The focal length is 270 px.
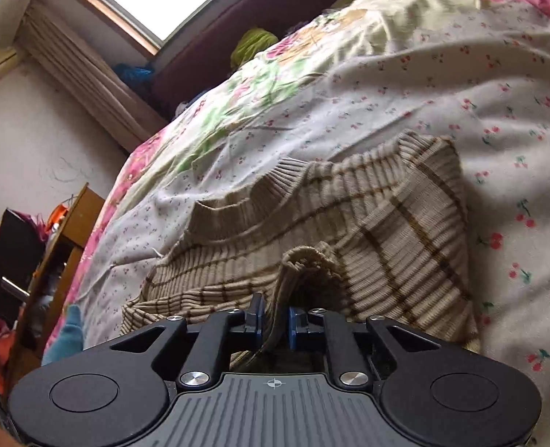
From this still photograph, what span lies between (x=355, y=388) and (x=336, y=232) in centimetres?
15.1

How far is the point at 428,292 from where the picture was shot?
4.73 inches

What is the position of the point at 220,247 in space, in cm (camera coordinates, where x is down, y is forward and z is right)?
(2.5, 28.2, -5.8)

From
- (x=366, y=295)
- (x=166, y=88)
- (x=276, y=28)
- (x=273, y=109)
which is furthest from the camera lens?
(x=166, y=88)

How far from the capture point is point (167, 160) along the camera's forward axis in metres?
0.629

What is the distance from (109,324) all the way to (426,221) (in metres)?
0.445

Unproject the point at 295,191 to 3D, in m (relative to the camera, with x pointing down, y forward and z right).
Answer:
(-0.028, 0.236, 0.018)

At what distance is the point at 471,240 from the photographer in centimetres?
13.4

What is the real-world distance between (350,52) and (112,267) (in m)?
0.569

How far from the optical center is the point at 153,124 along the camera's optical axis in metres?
2.050

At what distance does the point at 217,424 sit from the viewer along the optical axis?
1.63 inches

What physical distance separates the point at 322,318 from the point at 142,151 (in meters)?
1.320

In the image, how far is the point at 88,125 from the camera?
1.929 m

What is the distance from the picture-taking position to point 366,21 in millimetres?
417

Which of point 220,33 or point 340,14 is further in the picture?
point 220,33

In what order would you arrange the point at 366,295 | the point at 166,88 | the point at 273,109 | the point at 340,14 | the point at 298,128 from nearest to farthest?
1. the point at 366,295
2. the point at 298,128
3. the point at 273,109
4. the point at 340,14
5. the point at 166,88

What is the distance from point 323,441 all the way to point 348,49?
1.596 feet

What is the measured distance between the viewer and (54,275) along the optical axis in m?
1.090

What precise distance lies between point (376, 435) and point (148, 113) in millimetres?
2446

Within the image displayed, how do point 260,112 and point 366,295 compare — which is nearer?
point 366,295

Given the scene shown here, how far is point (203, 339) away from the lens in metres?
0.074

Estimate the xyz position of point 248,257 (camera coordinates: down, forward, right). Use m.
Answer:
(0.031, 0.250, -0.024)

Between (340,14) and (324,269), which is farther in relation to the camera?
(340,14)
